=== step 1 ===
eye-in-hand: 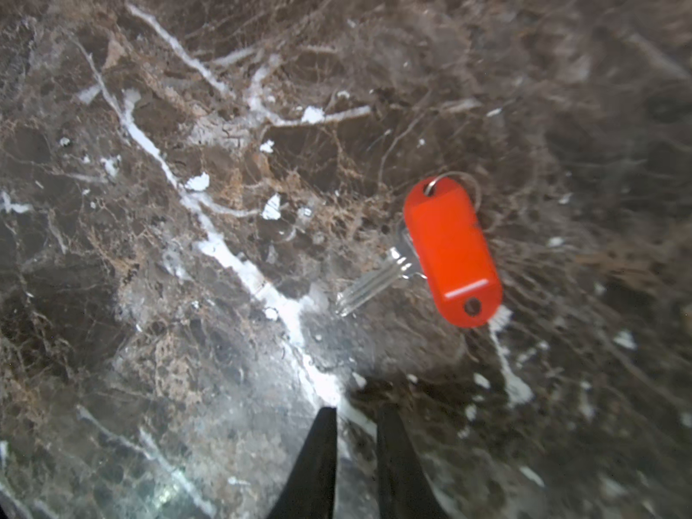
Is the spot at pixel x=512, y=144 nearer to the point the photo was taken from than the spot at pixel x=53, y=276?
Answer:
yes
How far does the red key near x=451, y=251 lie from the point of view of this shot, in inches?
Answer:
about 3.7 inches
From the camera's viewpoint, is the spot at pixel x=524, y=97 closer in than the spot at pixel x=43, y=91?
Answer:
yes
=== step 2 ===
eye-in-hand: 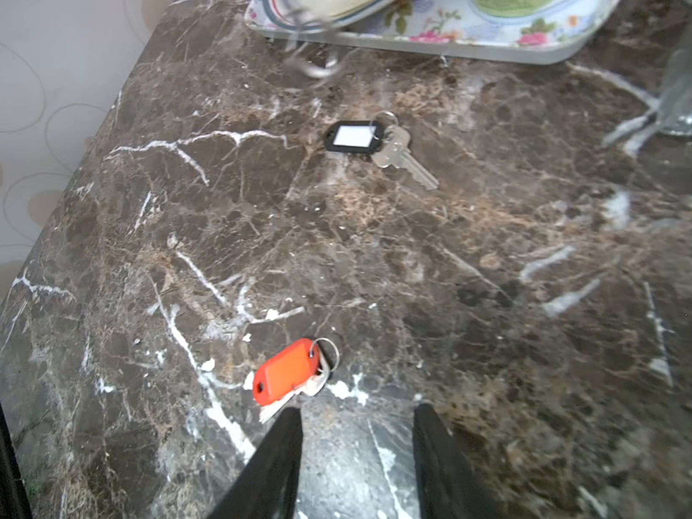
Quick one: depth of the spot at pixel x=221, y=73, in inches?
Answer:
about 12.1 inches
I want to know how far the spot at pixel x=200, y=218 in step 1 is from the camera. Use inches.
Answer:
about 5.1 inches
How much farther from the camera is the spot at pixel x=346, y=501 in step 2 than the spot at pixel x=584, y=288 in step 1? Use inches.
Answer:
1.9 inches
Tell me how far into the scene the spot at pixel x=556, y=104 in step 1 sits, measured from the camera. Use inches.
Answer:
about 3.7 inches
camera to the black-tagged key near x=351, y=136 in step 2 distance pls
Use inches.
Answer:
about 7.6 inches
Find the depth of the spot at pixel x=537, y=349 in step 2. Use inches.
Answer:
about 4.6 inches
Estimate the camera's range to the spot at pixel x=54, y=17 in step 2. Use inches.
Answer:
about 16.0 inches
